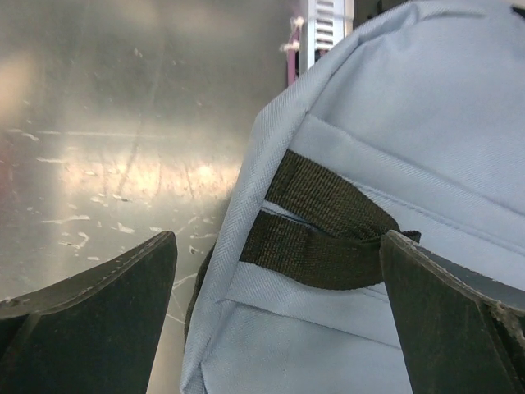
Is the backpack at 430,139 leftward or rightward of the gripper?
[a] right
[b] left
[a]
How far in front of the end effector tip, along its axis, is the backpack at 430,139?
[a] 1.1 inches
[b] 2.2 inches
[b]
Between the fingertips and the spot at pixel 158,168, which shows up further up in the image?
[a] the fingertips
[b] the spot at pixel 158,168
[b]
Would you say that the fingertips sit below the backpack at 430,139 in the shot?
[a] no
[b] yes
[b]
